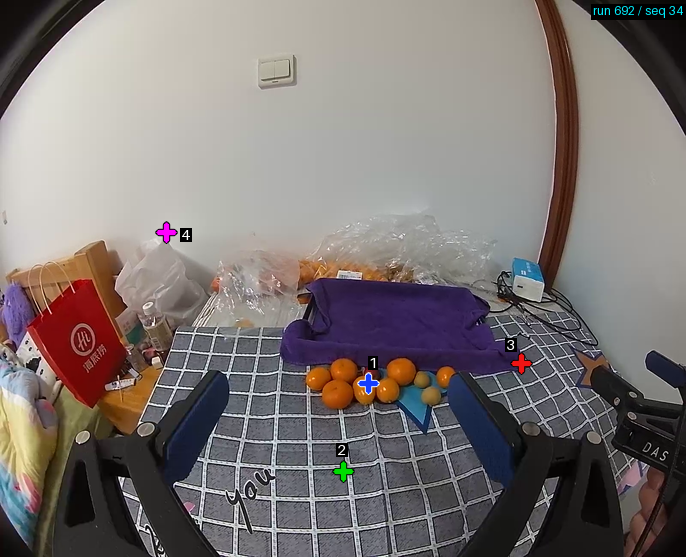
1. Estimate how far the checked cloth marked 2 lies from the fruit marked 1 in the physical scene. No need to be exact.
About 0.12 meters.
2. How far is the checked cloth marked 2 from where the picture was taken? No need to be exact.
About 0.25 meters.
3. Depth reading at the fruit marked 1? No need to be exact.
About 0.34 meters.
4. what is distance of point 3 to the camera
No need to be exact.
About 0.37 meters.
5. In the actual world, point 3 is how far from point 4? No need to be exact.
About 0.91 meters.
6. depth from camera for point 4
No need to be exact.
About 0.63 meters.
